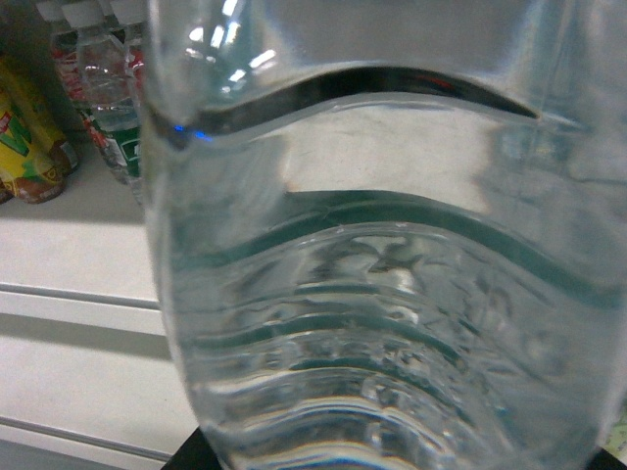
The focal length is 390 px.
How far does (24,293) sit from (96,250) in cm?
8.1

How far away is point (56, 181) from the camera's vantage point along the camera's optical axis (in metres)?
0.54

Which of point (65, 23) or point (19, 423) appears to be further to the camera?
point (19, 423)

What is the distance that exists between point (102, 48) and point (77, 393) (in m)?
0.50

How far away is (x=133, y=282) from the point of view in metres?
0.39

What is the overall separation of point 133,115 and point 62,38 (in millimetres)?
142

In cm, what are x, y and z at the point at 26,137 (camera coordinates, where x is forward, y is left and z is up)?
(49.6, 37.2, 13.7)

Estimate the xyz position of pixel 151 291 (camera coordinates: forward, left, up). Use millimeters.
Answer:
(378, 163, -45)

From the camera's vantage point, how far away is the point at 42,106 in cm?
53.6

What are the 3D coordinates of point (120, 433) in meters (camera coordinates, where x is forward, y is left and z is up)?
(0.539, 0.274, -0.260)

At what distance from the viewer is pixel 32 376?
62.6cm

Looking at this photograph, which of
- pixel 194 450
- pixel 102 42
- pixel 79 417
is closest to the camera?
pixel 194 450

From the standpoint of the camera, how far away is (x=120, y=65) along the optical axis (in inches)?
14.60

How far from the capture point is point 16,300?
413 millimetres

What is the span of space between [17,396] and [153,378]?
0.22m

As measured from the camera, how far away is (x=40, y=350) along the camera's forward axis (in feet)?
2.17

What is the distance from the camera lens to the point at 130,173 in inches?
16.91

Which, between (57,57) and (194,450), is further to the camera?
(57,57)

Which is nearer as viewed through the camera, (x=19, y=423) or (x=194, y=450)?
(x=194, y=450)

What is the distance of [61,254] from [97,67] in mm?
212

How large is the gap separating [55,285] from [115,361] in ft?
0.88

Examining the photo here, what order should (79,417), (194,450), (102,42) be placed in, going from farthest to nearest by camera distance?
1. (79,417)
2. (102,42)
3. (194,450)

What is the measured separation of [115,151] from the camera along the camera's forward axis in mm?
417
